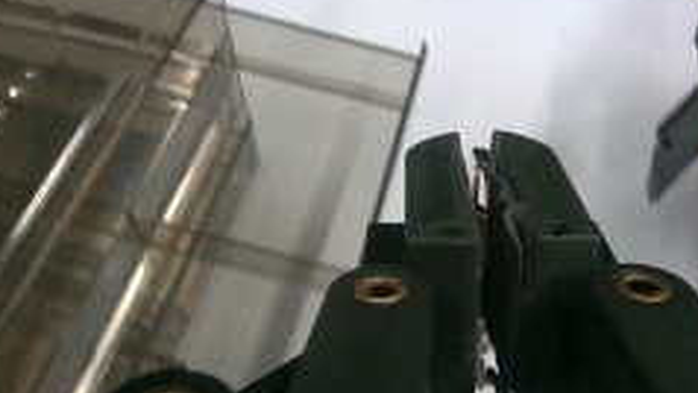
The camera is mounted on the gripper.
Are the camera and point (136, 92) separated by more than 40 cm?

nope

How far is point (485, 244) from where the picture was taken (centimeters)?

around 9.4 cm

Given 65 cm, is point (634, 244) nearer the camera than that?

yep

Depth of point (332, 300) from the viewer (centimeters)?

around 7.2 cm

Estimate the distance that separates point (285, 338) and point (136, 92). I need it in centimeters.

around 11.3 cm

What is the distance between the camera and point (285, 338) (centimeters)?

around 25.6 cm

